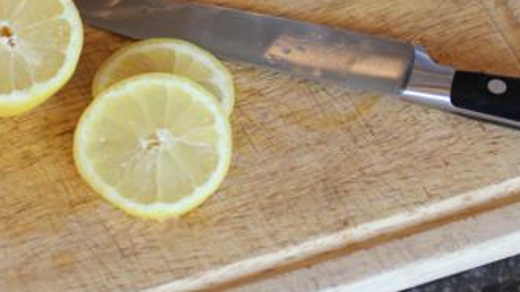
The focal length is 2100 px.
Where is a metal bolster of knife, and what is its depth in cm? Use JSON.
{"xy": [429, 82], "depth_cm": 76.6}
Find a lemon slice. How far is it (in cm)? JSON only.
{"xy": [153, 146], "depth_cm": 74.0}
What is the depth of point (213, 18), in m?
0.791
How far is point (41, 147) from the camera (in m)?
0.760
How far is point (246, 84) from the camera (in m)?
0.779
